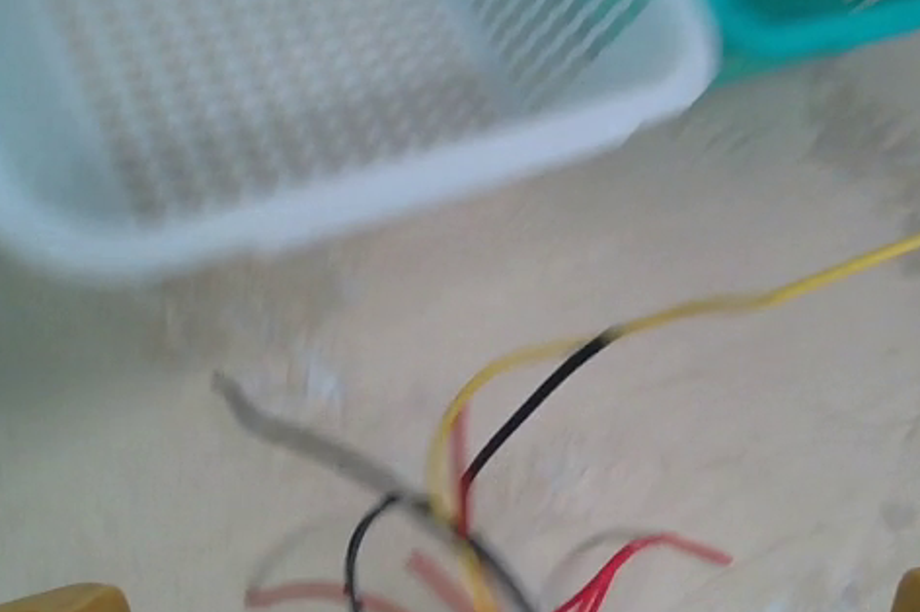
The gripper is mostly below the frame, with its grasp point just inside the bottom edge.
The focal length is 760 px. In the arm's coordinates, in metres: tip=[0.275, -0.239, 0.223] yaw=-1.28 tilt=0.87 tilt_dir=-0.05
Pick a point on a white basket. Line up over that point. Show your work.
White basket: at (168, 69)
Where the gripper would land: (286, 604)
Error right in the image ≈ -0.072 m
Error up in the image ≈ 0.216 m
Image right, in the arm's axes = (cos(yaw), sin(yaw)) = (cos(-1.28), sin(-1.28)) = (0.287, -0.958)
Image up, in the arm's axes = (-sin(yaw), cos(yaw)) = (0.958, 0.287)
Move = error right * image right + error up * image up = -0.072 * (0.287, -0.958) + 0.216 * (0.958, 0.287) = (0.186, 0.131) m
New position = tip + move = (0.275, -0.239) + (0.186, 0.131) = (0.461, -0.108) m
Distance to move = sqrt(0.186^2 + 0.131^2) = 0.228 m
Lined up already (within 0.02 m)? 0.228 >= 0.02, so no
